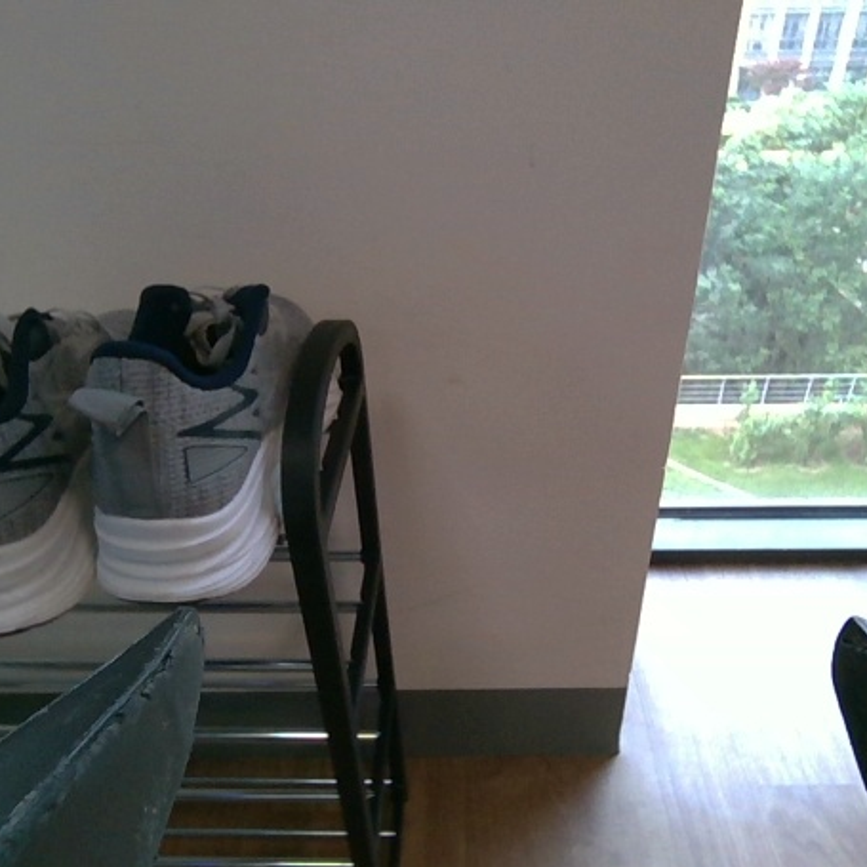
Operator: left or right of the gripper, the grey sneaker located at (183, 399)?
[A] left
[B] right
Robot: A
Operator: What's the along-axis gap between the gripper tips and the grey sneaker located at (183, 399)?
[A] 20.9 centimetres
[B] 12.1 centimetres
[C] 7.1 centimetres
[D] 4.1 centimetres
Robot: A
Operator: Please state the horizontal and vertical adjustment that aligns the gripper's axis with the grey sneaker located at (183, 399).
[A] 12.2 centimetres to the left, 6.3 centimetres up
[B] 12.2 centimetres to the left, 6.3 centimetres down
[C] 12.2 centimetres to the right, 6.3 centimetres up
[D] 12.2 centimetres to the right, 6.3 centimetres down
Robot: B
